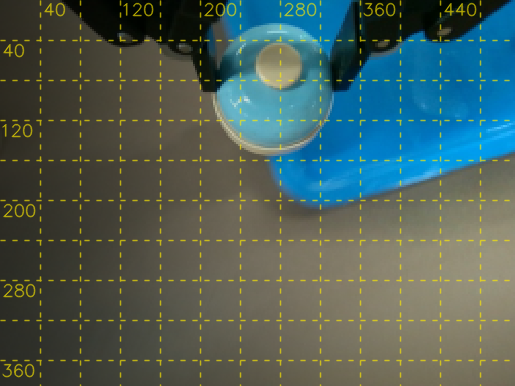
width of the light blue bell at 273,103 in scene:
5.3 cm
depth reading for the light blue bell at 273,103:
13.5 cm
